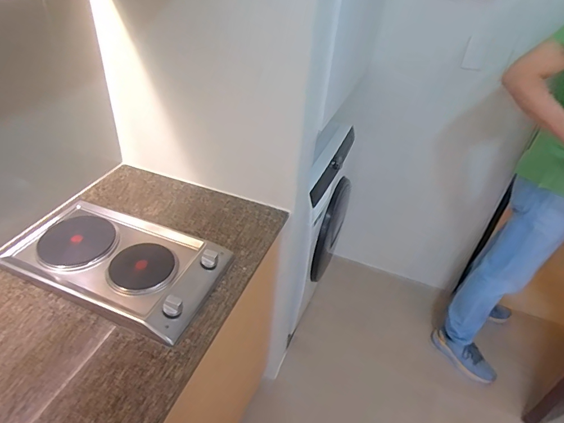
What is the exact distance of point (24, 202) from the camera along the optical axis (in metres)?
1.02

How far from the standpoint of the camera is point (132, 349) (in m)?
0.73

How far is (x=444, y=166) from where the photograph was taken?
1853 mm

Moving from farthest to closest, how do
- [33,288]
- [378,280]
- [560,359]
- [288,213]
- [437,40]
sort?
[378,280], [560,359], [437,40], [288,213], [33,288]

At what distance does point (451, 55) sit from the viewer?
1.56 m

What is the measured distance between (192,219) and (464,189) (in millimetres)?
1361

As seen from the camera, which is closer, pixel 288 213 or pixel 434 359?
pixel 288 213

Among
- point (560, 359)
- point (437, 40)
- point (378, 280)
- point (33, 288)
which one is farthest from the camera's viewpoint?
point (378, 280)

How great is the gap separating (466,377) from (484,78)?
4.064ft

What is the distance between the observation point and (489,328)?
6.618 feet

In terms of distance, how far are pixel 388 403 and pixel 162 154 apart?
1457 mm

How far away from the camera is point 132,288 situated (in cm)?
83.0

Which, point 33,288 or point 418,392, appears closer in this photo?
point 33,288

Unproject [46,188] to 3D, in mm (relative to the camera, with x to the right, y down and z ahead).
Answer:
(-695, -67, 1083)

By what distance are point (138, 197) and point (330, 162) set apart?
2.376 ft

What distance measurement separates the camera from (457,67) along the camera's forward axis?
5.173 ft

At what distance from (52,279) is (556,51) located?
144.6 cm

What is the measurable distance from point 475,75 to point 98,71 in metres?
1.38

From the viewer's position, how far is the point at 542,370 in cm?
174.6

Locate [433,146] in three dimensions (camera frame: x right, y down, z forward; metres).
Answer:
(0.676, -0.293, 1.819)

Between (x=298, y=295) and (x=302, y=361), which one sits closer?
(x=298, y=295)

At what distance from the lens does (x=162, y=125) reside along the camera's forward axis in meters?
1.18

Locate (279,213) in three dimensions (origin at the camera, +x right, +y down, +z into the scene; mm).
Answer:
(-11, 6, 1095)
